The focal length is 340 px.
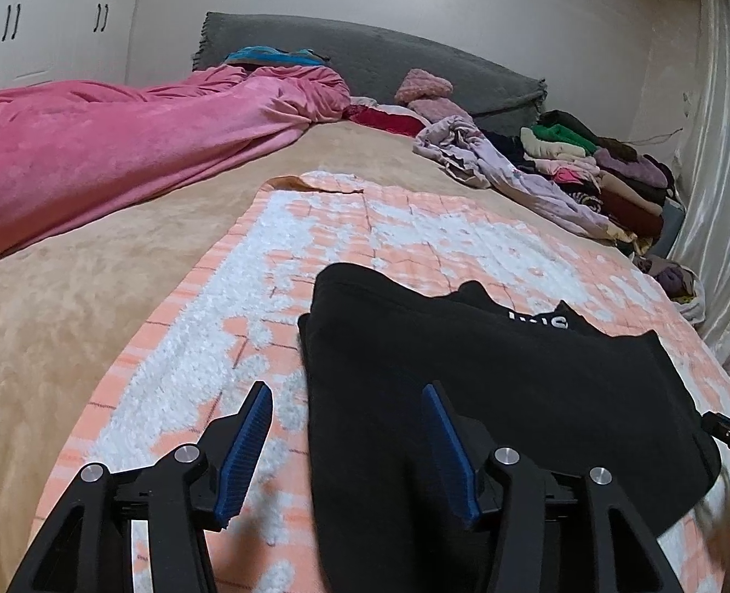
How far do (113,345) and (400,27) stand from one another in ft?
7.437

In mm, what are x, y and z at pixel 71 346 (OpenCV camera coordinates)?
(-203, 33, 167)

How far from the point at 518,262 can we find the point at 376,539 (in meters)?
0.436

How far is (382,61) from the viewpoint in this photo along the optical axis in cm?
160.0

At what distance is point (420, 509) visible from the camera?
0.126 m

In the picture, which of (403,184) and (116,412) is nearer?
(116,412)

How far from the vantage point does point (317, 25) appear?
1514mm

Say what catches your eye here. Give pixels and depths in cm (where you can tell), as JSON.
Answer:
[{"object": "black garment", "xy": [483, 398], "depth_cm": 18.6}, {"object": "orange-and-white blanket", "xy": [401, 234], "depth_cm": 42.7}, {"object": "grey headboard", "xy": [401, 64], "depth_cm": 160.9}, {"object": "pink duvet", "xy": [72, 157]}]

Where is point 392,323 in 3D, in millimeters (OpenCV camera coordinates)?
(17, 16, 208)

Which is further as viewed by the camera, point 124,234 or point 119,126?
point 119,126

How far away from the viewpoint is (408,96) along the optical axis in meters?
1.546

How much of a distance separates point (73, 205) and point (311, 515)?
1.386 ft

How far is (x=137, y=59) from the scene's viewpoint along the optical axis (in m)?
1.614

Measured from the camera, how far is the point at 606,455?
0.163 m

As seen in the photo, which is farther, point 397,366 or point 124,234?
point 124,234

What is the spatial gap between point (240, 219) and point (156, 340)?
0.206m

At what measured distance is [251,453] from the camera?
0.283 feet

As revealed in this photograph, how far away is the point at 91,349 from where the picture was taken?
171 mm
